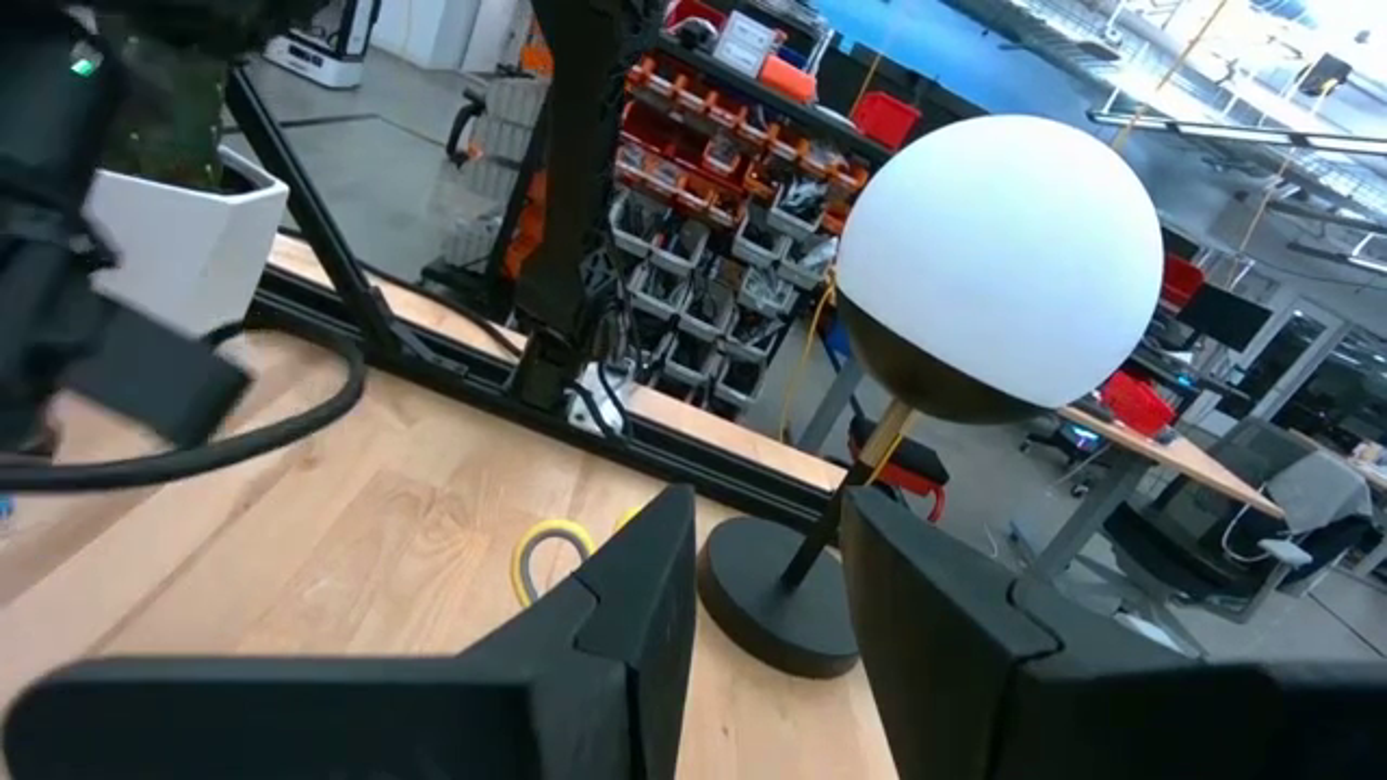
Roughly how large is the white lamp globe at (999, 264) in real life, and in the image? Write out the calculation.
Real size ≈ 18.6 cm
Edges: (999, 115), (999, 423)
Apparent size = 423 − 115 = 308 px
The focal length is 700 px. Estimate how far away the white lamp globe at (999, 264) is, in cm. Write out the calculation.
Distance = focal length × real size ÷ apparent size = 700 × 18.6 ÷ 308 = 42.3 cm
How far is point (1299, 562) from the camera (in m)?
2.454
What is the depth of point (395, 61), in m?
5.149
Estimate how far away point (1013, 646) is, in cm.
5.9
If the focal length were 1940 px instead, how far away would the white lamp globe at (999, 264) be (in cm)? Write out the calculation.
Distance = focal length × real size ÷ apparent size = 1940 × 18.6 ÷ 308 = 117.2 cm
